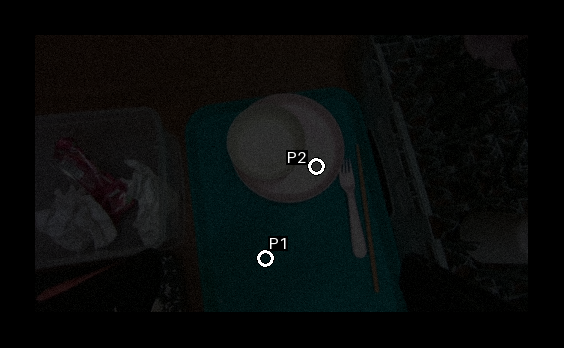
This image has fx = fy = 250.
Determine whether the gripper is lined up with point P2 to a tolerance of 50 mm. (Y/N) N
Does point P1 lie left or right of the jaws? left
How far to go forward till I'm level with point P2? 311 mm
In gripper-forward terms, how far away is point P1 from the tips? 221 mm
